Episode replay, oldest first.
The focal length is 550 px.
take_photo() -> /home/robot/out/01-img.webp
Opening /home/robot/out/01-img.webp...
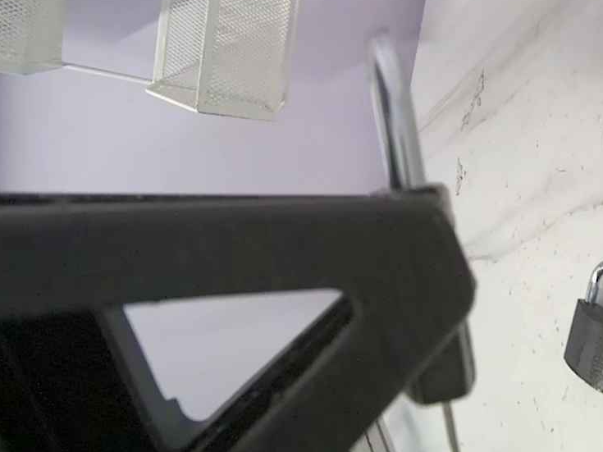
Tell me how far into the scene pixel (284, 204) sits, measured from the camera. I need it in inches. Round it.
Around 3 inches.
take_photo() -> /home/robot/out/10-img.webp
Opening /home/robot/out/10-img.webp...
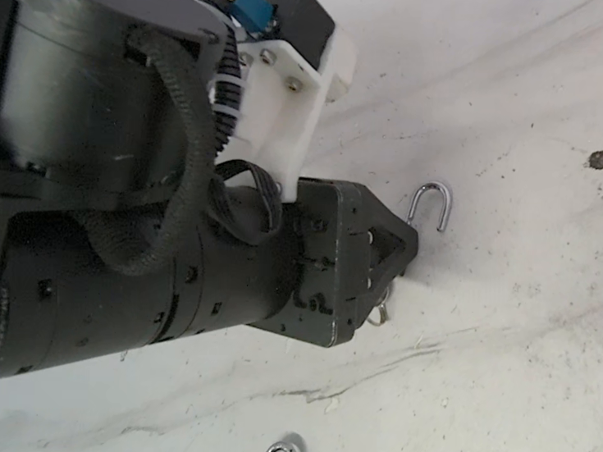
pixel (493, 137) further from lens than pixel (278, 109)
Yep
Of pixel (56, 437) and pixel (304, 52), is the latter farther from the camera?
Nope
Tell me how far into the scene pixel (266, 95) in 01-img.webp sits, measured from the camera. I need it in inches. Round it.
19 inches or so.
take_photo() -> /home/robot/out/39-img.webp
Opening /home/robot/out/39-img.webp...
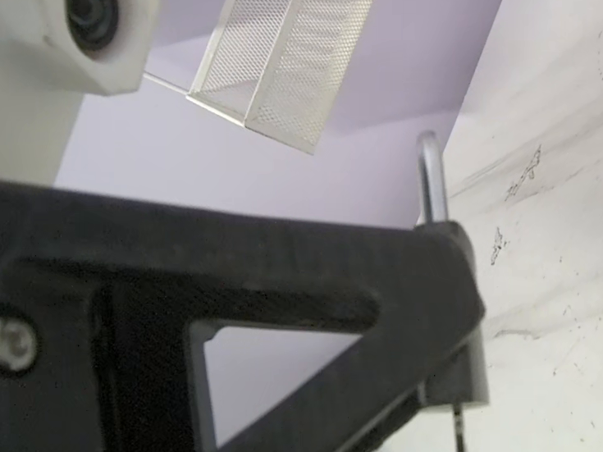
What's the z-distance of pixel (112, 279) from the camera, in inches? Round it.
Roughly 4 inches.
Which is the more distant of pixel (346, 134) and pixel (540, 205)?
Pixel (346, 134), I'd say.
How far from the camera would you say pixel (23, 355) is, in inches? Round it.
Around 3 inches.
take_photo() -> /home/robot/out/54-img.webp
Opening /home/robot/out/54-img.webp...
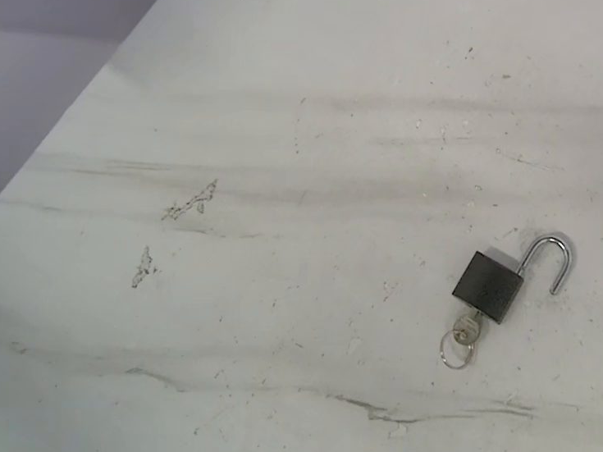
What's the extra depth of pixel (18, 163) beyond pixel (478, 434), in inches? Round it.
Estimated 13 inches.
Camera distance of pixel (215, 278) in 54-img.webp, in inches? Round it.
Maybe 16 inches.
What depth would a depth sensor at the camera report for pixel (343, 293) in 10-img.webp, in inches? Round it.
Roughly 10 inches.
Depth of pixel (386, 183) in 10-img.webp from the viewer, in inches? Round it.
It's roughly 14 inches from the lens.
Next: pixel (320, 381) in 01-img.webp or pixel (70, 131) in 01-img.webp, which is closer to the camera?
I'd say pixel (320, 381) in 01-img.webp.
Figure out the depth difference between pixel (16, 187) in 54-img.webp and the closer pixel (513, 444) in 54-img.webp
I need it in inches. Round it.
Looks like 11 inches.
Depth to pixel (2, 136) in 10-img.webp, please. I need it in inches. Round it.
The depth is 7 inches.
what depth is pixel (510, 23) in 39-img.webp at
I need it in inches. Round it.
19 inches, roughly.
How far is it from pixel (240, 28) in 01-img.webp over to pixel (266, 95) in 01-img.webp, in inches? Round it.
About 2 inches.
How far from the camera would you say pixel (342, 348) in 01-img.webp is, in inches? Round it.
Approximately 3 inches.
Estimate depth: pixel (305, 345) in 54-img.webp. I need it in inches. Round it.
Roughly 14 inches.
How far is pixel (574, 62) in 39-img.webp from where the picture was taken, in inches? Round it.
Its depth is about 14 inches.
